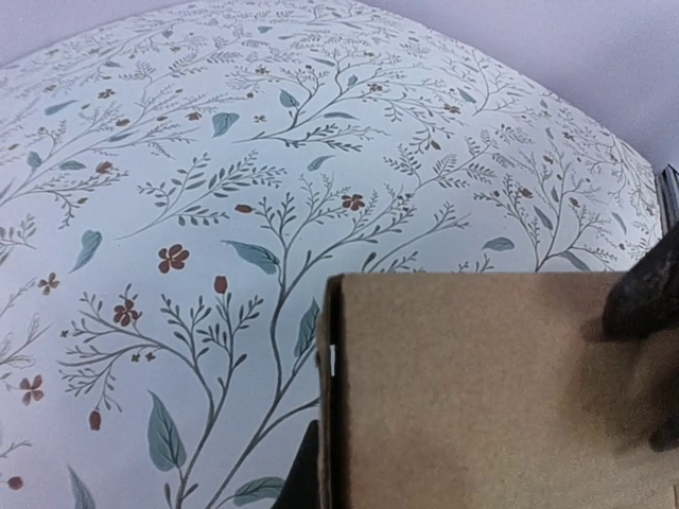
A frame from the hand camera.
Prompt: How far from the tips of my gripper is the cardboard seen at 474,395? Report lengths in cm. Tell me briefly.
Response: Measured at the fingertips, my distance to the cardboard seen at 474,395 is 5.0 cm.

